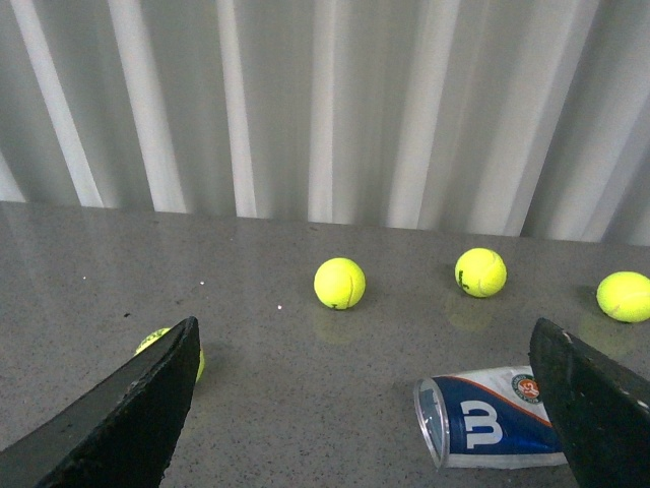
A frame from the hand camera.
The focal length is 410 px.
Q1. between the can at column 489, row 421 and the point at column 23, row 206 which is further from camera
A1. the point at column 23, row 206

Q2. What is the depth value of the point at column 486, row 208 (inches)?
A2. 28.8 in

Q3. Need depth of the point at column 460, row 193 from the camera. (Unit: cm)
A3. 73.0 cm

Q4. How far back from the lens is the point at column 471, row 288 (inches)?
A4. 22.3 in

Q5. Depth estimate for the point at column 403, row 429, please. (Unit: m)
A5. 0.393 m

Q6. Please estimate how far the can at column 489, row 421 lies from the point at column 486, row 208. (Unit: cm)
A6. 47.6 cm

